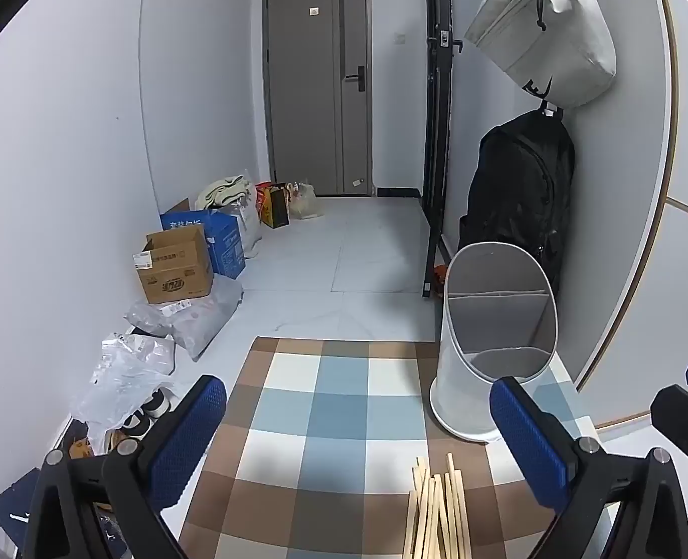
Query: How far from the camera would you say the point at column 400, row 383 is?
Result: 34.9 centimeters
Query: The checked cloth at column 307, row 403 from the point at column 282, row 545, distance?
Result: 16.6 centimeters
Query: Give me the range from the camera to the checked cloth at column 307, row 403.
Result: 32.8 centimeters
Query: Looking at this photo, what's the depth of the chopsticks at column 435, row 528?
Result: 19.1 centimeters
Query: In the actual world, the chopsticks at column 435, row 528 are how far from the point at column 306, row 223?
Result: 188.8 centimeters
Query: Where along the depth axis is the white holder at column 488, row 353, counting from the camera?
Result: 23.5 centimeters
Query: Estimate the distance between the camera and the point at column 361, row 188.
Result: 246.2 centimeters
